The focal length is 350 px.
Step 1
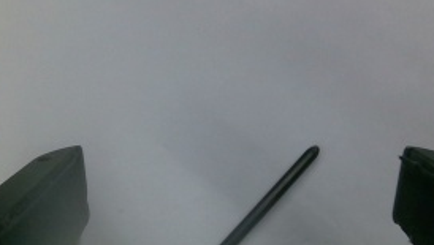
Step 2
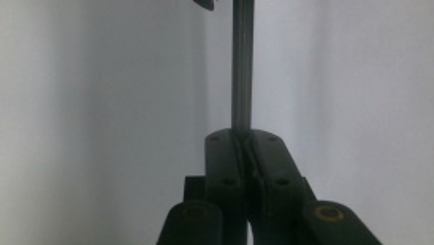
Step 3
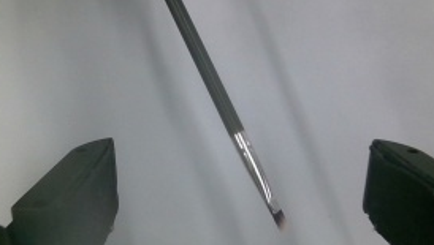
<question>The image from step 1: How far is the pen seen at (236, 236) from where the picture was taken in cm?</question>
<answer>14.9 centimetres</answer>
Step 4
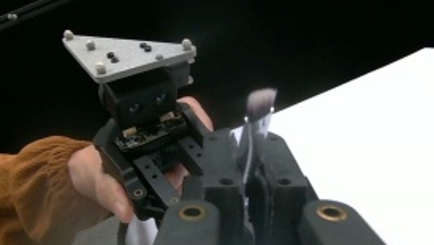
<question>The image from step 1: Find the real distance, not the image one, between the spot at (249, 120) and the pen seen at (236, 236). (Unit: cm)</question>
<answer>5.6 centimetres</answer>
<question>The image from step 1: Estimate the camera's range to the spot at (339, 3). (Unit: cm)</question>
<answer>19.1 centimetres</answer>
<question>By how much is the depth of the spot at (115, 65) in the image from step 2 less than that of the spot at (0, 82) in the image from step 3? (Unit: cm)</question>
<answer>4.3 centimetres</answer>
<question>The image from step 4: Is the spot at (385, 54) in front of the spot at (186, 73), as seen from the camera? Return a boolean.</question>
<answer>false</answer>
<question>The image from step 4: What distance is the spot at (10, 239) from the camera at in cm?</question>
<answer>31.3 centimetres</answer>
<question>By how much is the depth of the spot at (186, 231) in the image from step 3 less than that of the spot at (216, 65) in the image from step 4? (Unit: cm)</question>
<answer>83.2 centimetres</answer>
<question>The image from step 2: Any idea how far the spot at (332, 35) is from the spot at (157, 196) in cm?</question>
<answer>10.9 centimetres</answer>
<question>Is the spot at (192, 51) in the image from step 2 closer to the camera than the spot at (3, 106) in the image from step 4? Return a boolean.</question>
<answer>true</answer>
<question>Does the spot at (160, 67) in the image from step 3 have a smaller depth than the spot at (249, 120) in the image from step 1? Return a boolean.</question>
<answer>false</answer>
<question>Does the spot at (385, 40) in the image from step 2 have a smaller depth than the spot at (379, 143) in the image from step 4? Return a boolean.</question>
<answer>true</answer>
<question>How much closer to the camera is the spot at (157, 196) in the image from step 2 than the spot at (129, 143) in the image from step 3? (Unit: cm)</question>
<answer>2.8 centimetres</answer>
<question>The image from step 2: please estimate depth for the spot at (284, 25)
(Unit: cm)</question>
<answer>15.9 centimetres</answer>
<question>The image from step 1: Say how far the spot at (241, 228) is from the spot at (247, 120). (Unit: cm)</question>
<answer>5.2 centimetres</answer>
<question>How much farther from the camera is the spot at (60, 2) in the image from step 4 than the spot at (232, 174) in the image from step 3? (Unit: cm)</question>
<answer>75.3 centimetres</answer>
